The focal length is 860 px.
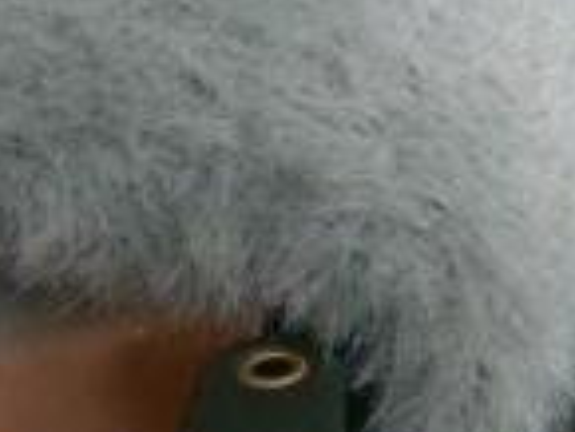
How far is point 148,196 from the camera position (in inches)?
3.08

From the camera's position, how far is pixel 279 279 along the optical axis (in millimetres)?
81

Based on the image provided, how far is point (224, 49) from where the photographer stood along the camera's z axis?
7.5cm

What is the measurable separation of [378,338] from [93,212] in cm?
2.8

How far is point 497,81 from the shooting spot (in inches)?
3.02

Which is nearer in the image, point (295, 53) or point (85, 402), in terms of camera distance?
point (295, 53)

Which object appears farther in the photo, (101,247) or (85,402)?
(85,402)

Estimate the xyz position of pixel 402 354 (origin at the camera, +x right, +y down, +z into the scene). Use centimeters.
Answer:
(1.1, 1.3, 7.9)

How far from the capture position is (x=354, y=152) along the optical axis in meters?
0.076

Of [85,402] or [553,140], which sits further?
[85,402]

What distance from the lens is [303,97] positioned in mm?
76

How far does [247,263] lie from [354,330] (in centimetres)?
1.2

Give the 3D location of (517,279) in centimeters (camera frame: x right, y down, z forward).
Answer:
(2.1, 0.6, 7.6)

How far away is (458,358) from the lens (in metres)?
0.078

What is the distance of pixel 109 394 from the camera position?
7.29 inches

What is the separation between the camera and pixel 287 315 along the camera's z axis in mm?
83

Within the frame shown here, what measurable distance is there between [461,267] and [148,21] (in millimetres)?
34

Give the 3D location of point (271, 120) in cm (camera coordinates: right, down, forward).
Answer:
(-0.1, -0.8, 7.6)

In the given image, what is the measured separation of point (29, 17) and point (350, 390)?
0.043 m
